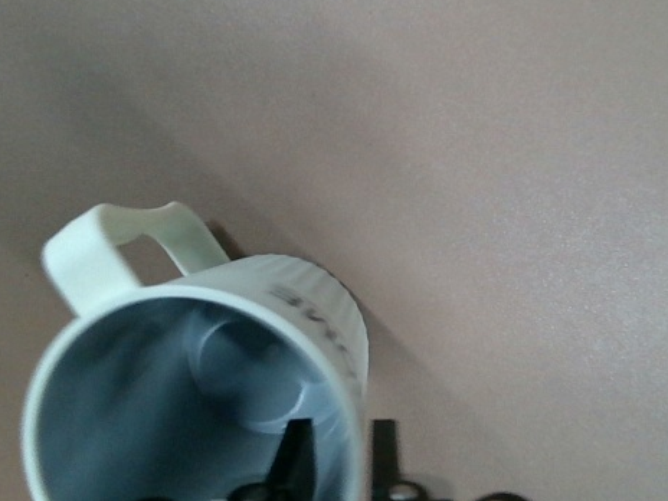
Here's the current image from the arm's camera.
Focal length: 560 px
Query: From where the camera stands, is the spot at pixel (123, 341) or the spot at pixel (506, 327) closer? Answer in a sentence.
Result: Of the spot at pixel (123, 341) and the spot at pixel (506, 327), the camera is closer to the spot at pixel (123, 341).
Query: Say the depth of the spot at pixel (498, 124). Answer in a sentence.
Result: The picture puts the spot at pixel (498, 124) at a depth of 20.2 cm.
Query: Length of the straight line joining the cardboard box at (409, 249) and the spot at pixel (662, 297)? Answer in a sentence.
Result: No cardboard box in view, so I can't say.
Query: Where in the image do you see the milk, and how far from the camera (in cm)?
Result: No milk in view, so I can't say.
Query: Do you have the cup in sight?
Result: yes
